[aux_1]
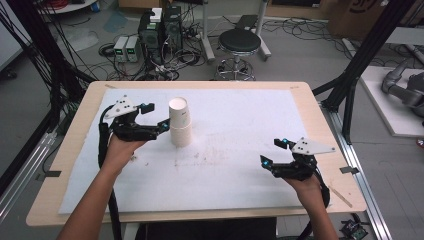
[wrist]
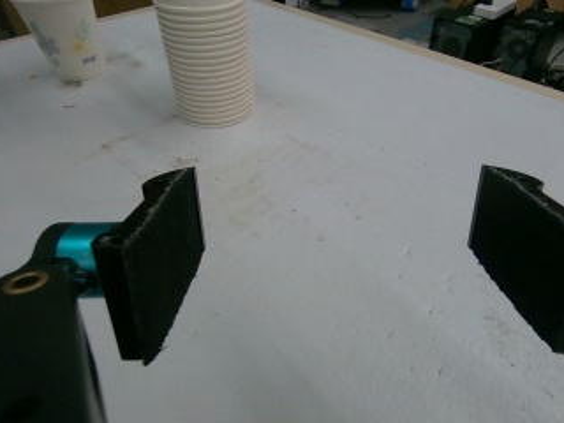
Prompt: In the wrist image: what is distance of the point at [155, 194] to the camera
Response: 0.09 meters

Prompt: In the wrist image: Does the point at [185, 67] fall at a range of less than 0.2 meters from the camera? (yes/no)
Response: no

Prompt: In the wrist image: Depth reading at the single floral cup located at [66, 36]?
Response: 0.39 meters

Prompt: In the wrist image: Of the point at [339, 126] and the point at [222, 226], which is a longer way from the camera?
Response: the point at [339, 126]

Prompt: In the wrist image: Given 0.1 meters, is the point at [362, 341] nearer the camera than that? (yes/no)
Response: no

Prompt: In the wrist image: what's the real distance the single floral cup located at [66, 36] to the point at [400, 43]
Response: 0.39 meters

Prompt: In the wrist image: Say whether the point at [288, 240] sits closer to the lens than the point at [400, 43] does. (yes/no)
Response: yes

